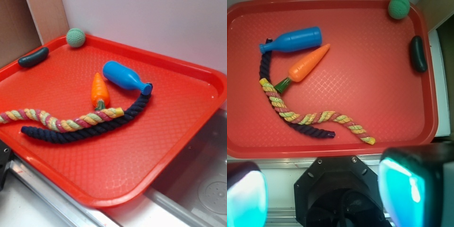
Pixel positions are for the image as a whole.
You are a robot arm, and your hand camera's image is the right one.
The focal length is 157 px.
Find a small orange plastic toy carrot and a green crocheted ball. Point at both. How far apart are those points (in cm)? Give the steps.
Small orange plastic toy carrot: pixel (307, 65), depth ~ 26.8 cm
Green crocheted ball: pixel (398, 8), depth ~ 26.8 cm
Gap in the image plane ~ 19.7 cm
Depth gap = 26.8 - 26.8 = 0.0 cm
Total distance = sqrt(gap in the image plane**2 + depth gap**2) = sqrt(19.7**2 + 0.0**2) = 19.7 cm
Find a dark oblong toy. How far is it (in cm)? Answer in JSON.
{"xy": [418, 53], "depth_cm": 27.3}
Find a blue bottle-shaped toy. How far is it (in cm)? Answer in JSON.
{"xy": [294, 39], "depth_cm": 26.2}
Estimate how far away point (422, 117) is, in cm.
28.3
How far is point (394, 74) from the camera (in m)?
0.288
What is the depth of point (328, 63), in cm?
28.6
